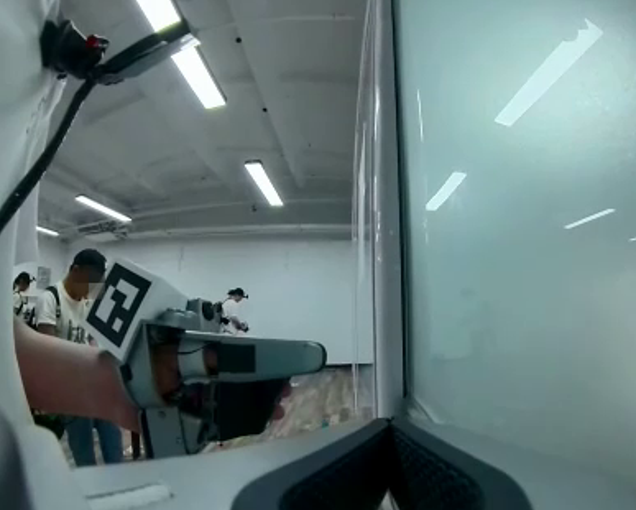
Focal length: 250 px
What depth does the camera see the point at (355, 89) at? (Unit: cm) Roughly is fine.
Approx. 275cm.
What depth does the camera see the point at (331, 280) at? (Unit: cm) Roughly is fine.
Approx. 427cm.
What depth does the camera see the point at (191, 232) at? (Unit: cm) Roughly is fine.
Approx. 460cm.
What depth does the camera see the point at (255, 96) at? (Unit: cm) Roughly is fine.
Approx. 296cm.
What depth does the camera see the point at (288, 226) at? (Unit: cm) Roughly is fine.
Approx. 449cm.
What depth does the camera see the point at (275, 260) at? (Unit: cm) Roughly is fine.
Approx. 444cm.
